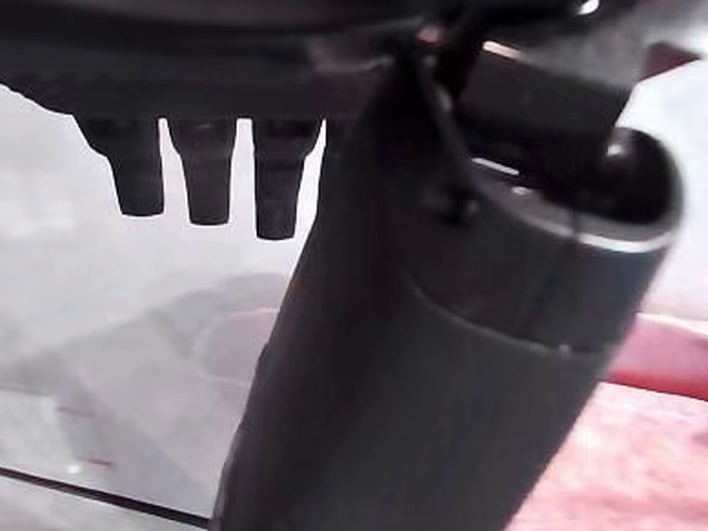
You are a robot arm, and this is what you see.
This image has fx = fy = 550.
The 3D distance between the surface at (654, 466) and the surface at (248, 500) comes to 16 centimetres.
In camera coordinates, the surface at (557, 48) has a depth of 5 centimetres.
As for the surface at (699, 355) and the surface at (255, 431), the farther away is the surface at (699, 355).
From the viewpoint of this photo, the surface at (279, 371) is 8 centimetres away.
From the lens, the surface at (248, 500) is about 9 centimetres away.
